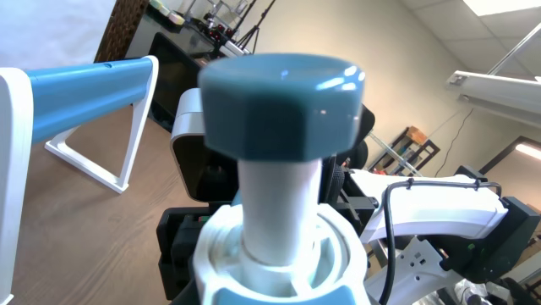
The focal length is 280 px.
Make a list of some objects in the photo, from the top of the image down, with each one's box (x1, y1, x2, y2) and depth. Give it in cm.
1. blue and white rack: [0, 56, 158, 305]; 25.8 cm
2. ceiling light: [516, 144, 541, 160]; 372.8 cm

